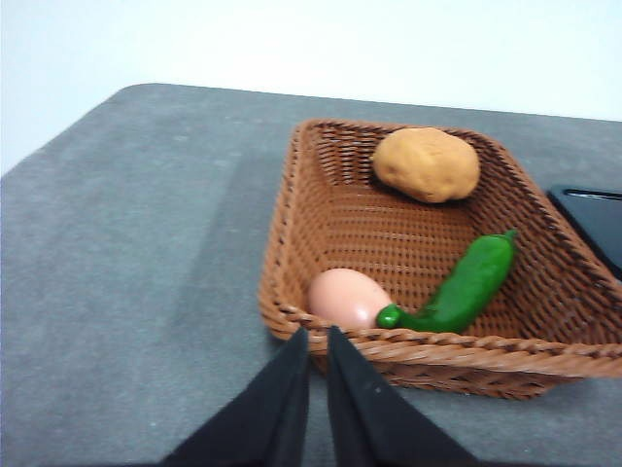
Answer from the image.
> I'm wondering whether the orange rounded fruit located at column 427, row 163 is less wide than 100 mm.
yep
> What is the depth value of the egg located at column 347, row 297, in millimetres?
245 mm
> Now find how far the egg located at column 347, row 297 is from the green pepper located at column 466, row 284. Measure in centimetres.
8.2 cm
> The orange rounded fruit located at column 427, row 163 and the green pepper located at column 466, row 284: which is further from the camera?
the orange rounded fruit
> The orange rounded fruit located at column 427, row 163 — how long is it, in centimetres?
9.2 cm
